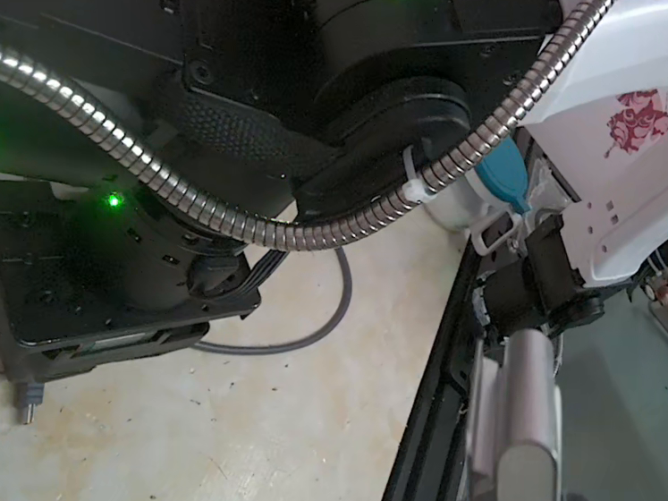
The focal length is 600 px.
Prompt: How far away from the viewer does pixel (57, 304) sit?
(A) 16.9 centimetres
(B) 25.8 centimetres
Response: B

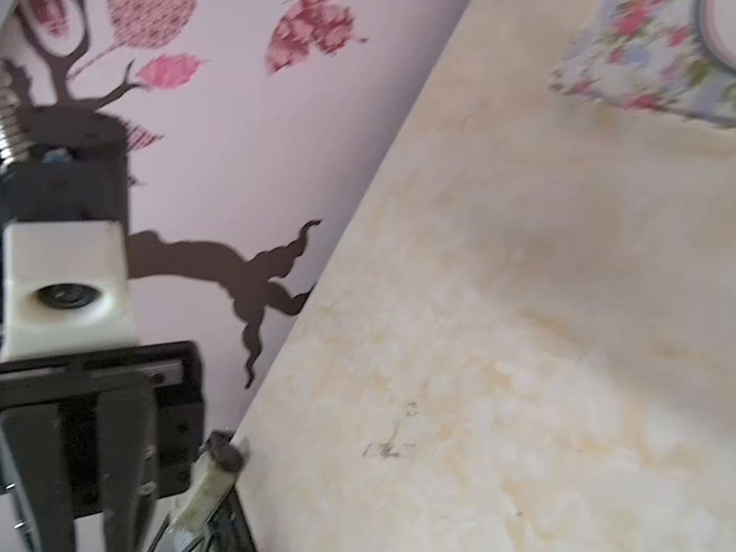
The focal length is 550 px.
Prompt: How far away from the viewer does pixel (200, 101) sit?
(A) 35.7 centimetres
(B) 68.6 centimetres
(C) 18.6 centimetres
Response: B

